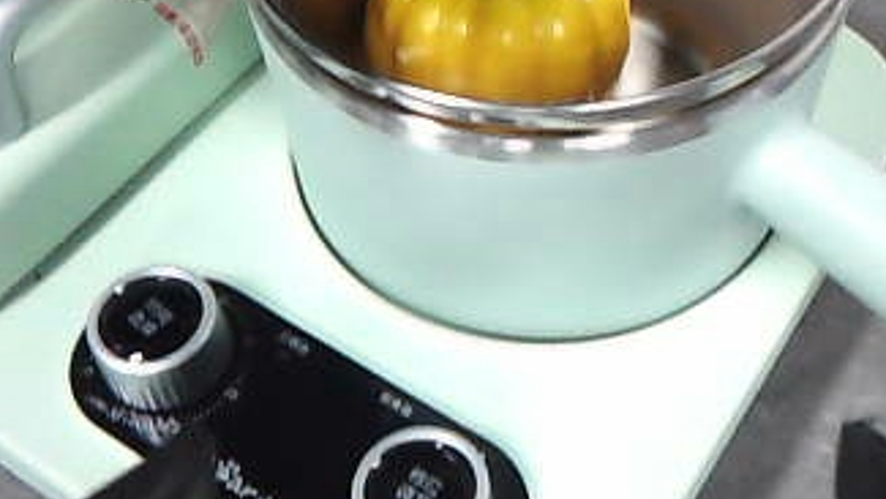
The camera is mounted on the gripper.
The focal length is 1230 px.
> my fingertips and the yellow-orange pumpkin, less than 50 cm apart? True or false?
True.
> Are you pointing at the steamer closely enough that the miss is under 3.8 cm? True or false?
False.
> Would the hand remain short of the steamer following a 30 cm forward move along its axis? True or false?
False.
